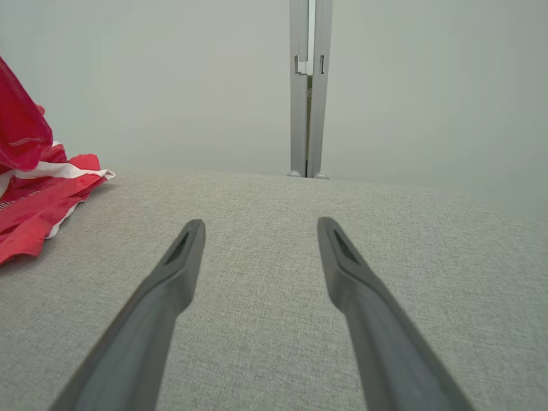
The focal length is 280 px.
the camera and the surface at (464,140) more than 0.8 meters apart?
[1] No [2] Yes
1
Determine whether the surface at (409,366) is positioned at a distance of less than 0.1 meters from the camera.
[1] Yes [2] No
1
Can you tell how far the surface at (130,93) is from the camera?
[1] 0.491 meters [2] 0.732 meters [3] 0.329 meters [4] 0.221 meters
2
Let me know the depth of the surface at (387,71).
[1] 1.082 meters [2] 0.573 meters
2
